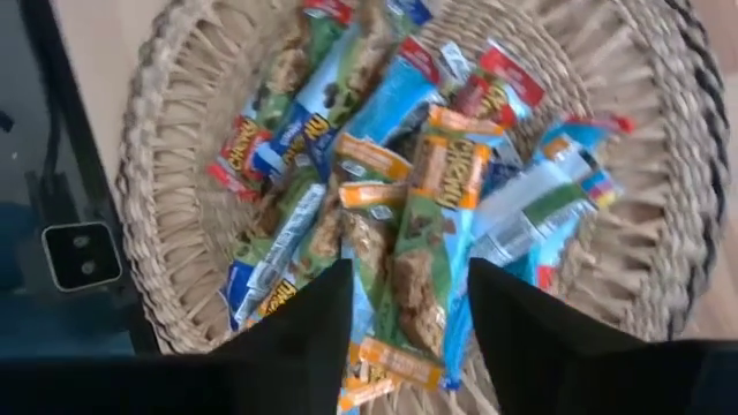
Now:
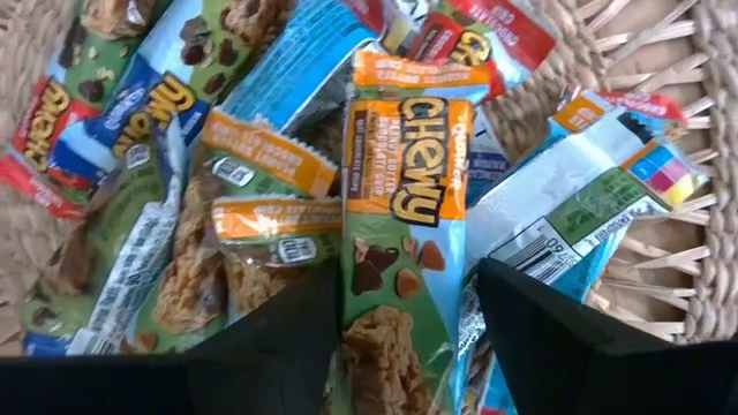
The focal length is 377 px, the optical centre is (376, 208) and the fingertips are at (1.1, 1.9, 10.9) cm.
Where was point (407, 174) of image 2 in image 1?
[445, 180]
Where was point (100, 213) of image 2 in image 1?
[286, 191]
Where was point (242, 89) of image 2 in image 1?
[355, 120]
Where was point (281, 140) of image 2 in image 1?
[380, 150]
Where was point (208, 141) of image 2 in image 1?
[338, 151]
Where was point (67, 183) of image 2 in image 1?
[251, 177]
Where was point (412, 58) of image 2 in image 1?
[459, 106]
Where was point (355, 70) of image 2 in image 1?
[429, 116]
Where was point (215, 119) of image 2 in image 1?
[344, 139]
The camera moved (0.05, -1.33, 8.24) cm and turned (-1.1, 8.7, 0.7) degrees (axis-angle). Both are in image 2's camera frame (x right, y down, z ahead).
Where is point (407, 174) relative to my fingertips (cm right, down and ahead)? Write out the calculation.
Same point in image 1: (445, 180)
Lens distortion: small, but the parallax is too slight for a reliable depth
Depth ≈ 9.5 cm
Right of the camera = (x - centre x) * depth / focal length = (407 - 376) * 9.5 / 377 = 0.8 cm
Down from the camera = (y - centre y) * depth / focal length = (174 - 208) * 9.5 / 377 = -0.9 cm
Offset = (right, down, depth) - fingertips = (0.8, -0.9, 9.5) - (1.1, 1.9, 10.9) = (-0.3, -2.8, -1.4) cm
Is that point where the fingertips would close? no
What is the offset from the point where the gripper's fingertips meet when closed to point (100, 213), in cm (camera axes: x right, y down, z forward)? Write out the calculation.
Same point in image 1: (286, 191)
Lens distortion: small
With the camera's turn undone = (286, 191) rotated by (1.1, -8.7, -0.7) degrees = (222, 184)
Disparity in x = 222 - 100 = 122 px
Pixels from centre = 222 - 376 = -154 px
Depth = (focal length * move right - pixels from centre * move ahead) / disparity = (377 * 0.05 - (-154) * 8.24) / 122 = (18.85 - (-1268.96)) / 122 = 1287.81 / 122 = 10.6 cm
Right of the camera ≈ -7.9 cm
Down from the camera ≈ 0.2 cm
Offset = (right, down, depth) - fingertips = (-7.9, 0.2, 10.6) - (1.1, 1.9, 10.9) = (-9.0, -1.7, -0.3) cm
Is that point where the fingertips would close? no
